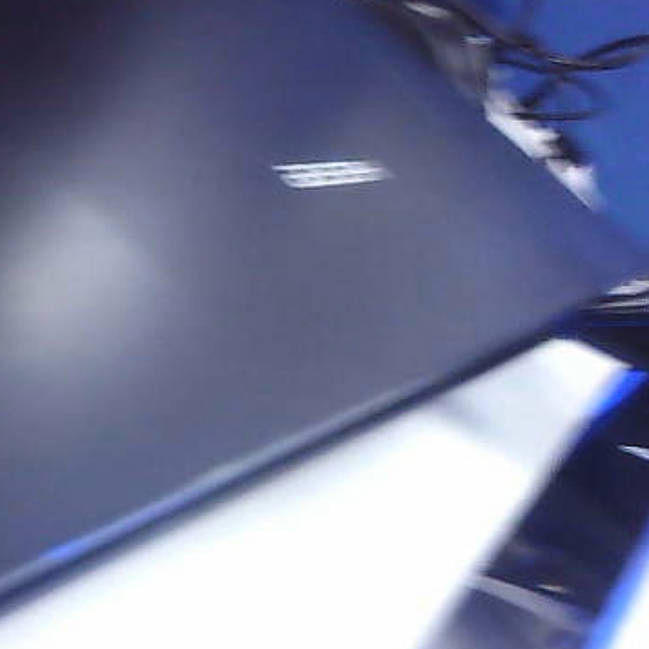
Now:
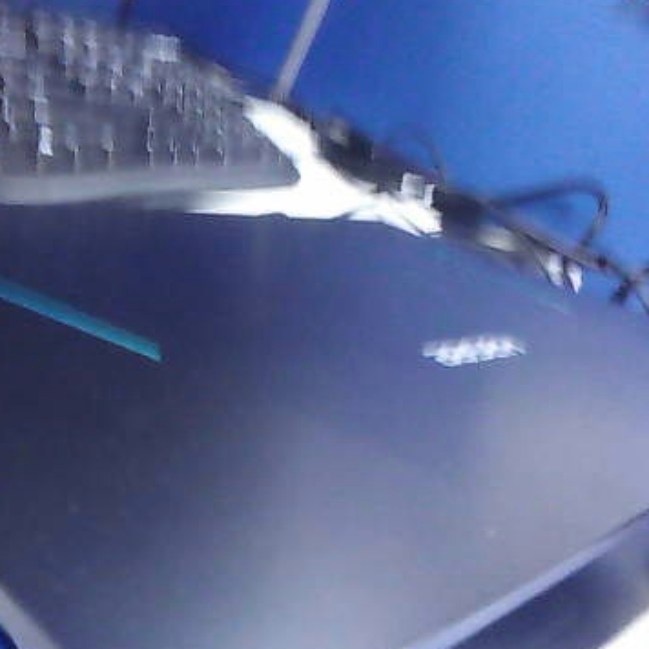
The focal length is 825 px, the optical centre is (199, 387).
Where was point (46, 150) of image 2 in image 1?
out of view
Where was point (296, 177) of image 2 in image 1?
out of view
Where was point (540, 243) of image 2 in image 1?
[479, 13]
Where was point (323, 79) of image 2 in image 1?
out of view
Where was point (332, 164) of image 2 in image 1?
out of view
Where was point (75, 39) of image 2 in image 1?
out of view
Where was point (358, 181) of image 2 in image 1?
out of view
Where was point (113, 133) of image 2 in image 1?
out of view
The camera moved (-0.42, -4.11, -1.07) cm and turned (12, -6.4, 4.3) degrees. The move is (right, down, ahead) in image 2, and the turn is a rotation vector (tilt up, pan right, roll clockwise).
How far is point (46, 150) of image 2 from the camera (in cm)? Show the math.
Match in image 1: out of view, so can't triangulate
Depth by eye ~ 38.0 cm
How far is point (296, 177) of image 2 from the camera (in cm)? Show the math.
Match in image 1: out of view, so can't triangulate
Depth by eye ~ 52.3 cm
